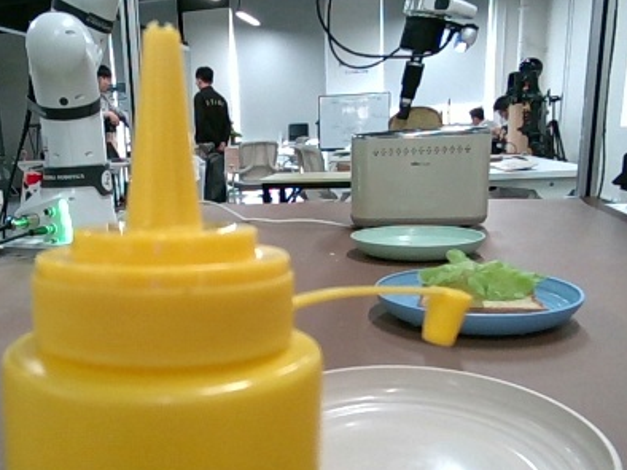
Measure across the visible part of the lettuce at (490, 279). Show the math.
True size ≈ 9.4 cm
Edges: (437, 266), (534, 291)
Size in the image = √((534 − 437)² + (291 − 266)²) = 100 px
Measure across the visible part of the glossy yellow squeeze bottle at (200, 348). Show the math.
True size ≈ 4.7 cm
Edges: (10, 348), (317, 348)
Size in the image = 317 − 10 = 307 px
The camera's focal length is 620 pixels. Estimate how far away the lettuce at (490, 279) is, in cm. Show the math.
Depth = focal length × true size ÷ size in the image = 620 × 9.4 ÷ 100 = 58.3 cm
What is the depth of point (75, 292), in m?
0.084
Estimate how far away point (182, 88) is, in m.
0.093
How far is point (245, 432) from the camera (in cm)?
8.3
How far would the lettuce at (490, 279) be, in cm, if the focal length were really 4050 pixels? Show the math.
Depth = focal length × true size ÷ size in the image = 4050 × 9.4 ÷ 100 = 380.7 cm
